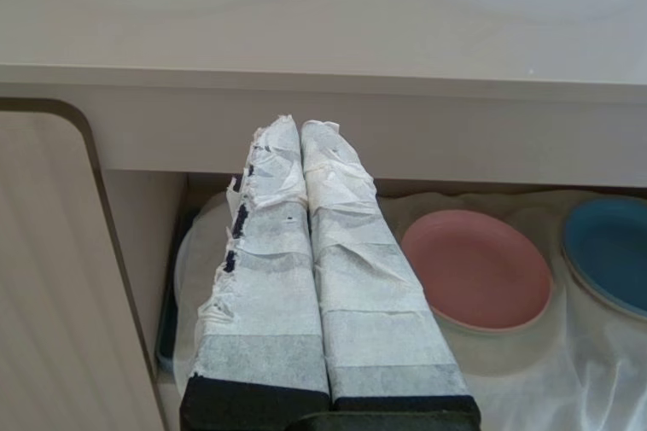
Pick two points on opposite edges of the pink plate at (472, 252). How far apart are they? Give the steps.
True size ≈ 18.6 cm
Endpoints: (451, 209), (510, 328)
Apparent size = √((510 - 451)² + (328 - 209)²) = 133 px
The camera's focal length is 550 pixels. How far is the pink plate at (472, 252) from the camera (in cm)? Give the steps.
Depth = focal length × true size / apparent size = 550 × 18.6 / 133 = 76.9 cm
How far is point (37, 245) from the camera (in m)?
0.487
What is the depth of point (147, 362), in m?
0.643
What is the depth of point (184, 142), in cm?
41.5
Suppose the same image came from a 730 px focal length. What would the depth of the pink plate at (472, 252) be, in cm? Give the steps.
Depth = focal length × true size / apparent size = 730 × 18.6 / 133 = 102.1 cm
